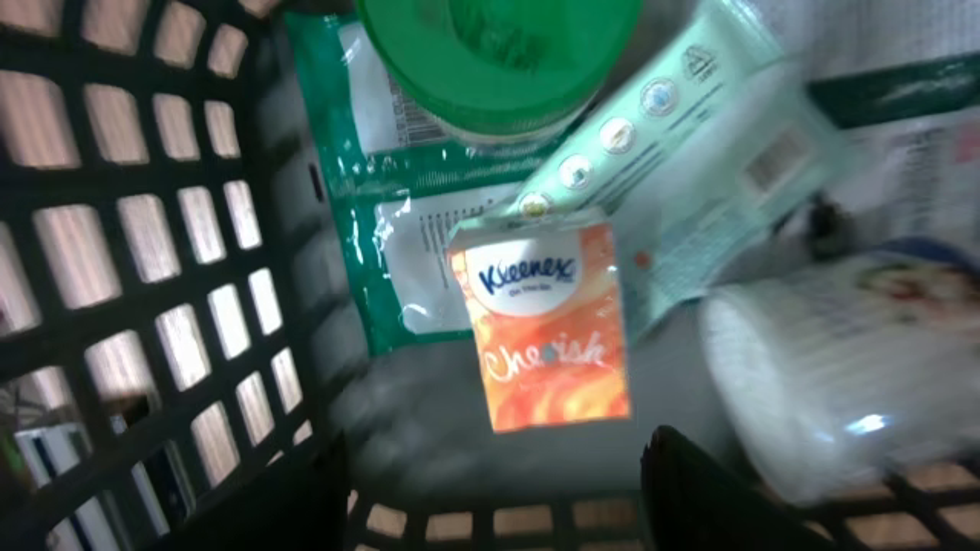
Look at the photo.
### Relative to the gripper's fingertips, what are the x, y and z of the lid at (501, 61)? Camera axes x right, y down, z forward; units cm.
(0.3, -8.1, 1.4)

### Using camera axes x right, y down, z forward, what displacement in cm would take the gripper's fingertips to the barcode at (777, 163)?
(10.3, -7.4, 8.3)

